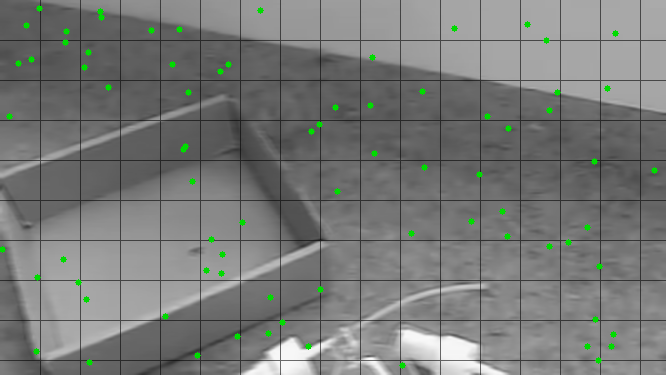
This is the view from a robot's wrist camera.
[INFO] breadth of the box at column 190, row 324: 16.0 cm
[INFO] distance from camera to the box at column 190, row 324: 37.3 cm
